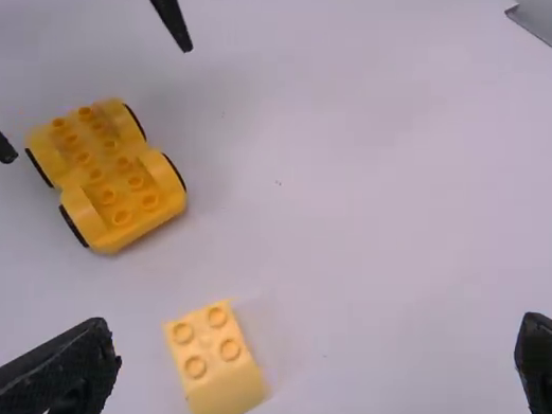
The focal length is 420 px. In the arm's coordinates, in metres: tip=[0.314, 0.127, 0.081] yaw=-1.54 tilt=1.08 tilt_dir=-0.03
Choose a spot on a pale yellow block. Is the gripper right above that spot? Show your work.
Pale yellow block: at (223, 382)
Going straight down, the gripper lands at: (290, 412)
Error right in the picture ≈ -0.031 m
Error up in the picture ≈ 0.009 m
Picture right, in the arm's axes = (cos(yaw), sin(yaw)) = (cos(-1.54), sin(-1.54)) = (0.031, -1.000)
Picture up, in the arm's axes = (-sin(yaw), cos(yaw)) = (1.000, 0.031)
Move = error right · picture right + error up · picture up = -0.031 · (0.031, -1.000) + 0.009 · (1.000, 0.031) = (0.008, 0.031) m
New position = tip + move = (0.314, 0.127) + (0.008, 0.031) = (0.322, 0.158) m
Distance to move = √(0.008² + 0.031²) = 0.032 m
Lined up (within 0.02 m)? 0.032 ≥ 0.02, so no
